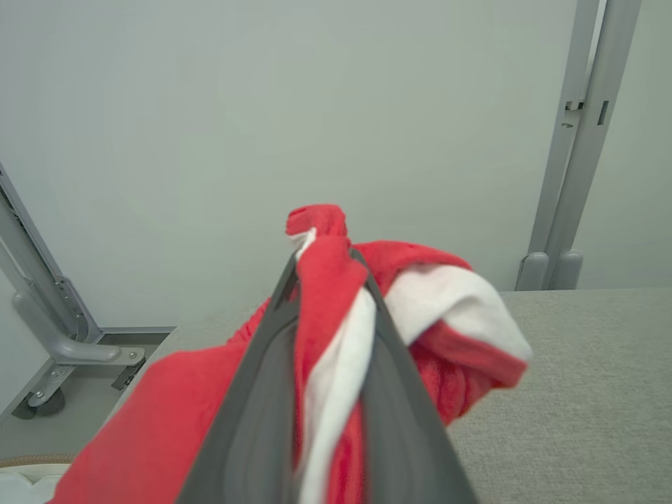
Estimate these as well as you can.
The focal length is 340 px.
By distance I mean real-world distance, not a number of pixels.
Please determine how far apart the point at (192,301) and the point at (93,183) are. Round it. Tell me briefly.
It's about 0.30 metres.

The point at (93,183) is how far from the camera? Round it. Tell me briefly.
Roughly 0.58 metres from the viewpoint.

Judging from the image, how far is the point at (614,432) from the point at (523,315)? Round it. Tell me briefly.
~0.12 metres

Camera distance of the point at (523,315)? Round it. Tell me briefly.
Maybe 0.34 metres.

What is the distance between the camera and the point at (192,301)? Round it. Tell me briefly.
0.73 metres from the camera.

